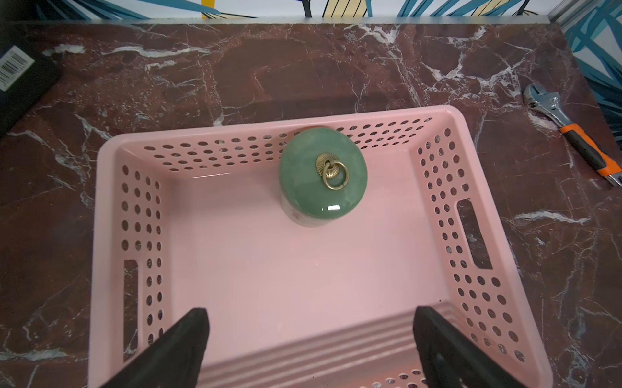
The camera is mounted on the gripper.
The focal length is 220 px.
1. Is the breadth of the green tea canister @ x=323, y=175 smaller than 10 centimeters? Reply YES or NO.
YES.
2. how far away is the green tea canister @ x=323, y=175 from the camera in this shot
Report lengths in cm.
17.8 centimeters.
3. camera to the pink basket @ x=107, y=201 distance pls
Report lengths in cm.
16.5 centimeters.
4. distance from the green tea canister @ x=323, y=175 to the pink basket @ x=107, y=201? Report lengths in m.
0.166 meters.
